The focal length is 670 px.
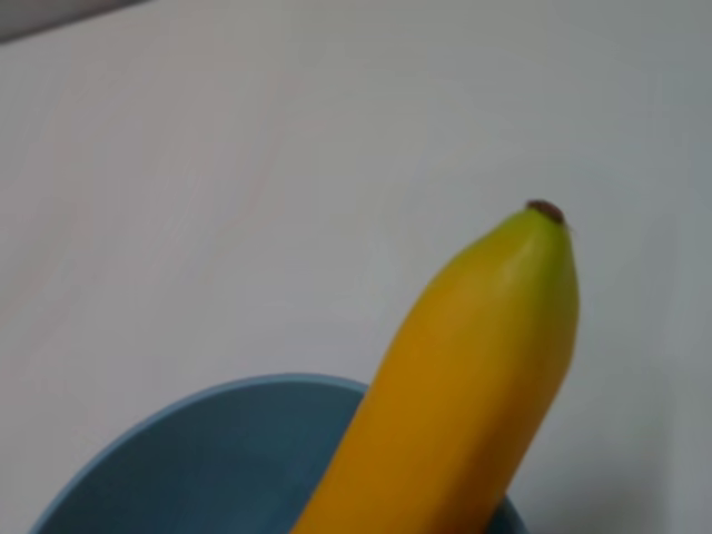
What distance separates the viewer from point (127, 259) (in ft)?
1.349

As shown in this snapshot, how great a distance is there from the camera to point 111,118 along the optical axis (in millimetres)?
510

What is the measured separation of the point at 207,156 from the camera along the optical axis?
430mm

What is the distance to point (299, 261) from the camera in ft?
1.135

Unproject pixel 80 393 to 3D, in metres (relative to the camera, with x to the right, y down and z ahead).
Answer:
(-0.153, 0.068, 0.369)

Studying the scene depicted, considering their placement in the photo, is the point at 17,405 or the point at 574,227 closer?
the point at 574,227

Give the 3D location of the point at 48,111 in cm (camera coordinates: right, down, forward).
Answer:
(-26.1, -13.0, 56.4)

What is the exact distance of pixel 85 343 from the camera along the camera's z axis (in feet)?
1.277

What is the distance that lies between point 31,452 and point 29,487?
0.067ft

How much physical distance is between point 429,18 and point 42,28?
41.9 centimetres

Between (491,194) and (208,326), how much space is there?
0.521 ft

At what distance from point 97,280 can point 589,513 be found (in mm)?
311

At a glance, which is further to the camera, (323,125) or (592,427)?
(323,125)

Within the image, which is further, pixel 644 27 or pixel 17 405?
pixel 17 405

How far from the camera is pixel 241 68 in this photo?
0.465 meters

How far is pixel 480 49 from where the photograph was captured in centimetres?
36.6

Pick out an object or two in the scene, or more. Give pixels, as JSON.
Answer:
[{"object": "banana", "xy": [467, 389]}]

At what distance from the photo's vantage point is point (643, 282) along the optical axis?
25.9 centimetres
